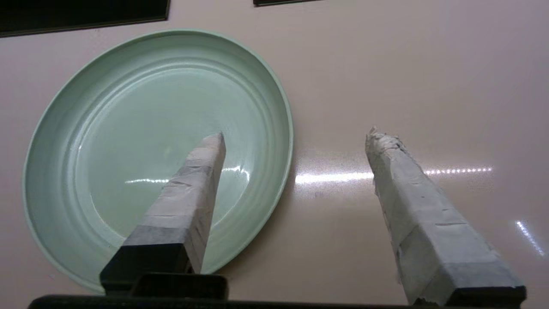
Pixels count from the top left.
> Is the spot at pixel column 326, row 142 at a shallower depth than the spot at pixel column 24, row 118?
Yes.
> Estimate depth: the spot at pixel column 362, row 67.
22.9 centimeters.
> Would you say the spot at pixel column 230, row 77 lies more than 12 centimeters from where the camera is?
Yes.
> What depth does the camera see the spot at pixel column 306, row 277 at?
18.2 centimeters.
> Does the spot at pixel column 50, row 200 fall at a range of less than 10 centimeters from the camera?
No.
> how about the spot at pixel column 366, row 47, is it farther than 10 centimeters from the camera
Yes.
